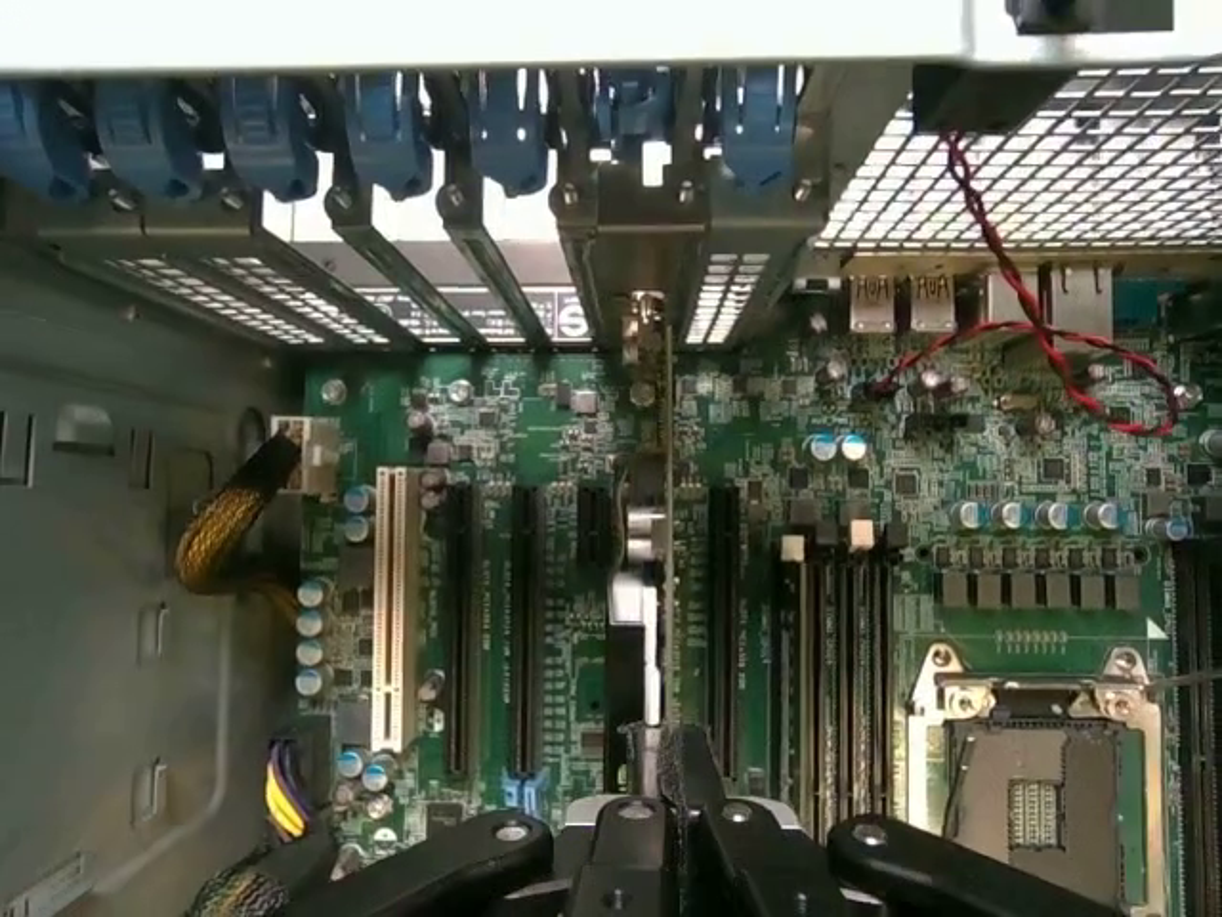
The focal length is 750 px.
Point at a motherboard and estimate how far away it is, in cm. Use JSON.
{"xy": [927, 619], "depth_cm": 23.3}
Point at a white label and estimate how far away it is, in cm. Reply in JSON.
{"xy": [69, 879], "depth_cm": 15.7}
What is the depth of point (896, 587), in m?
0.234
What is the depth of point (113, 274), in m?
0.156
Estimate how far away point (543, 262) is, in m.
0.161
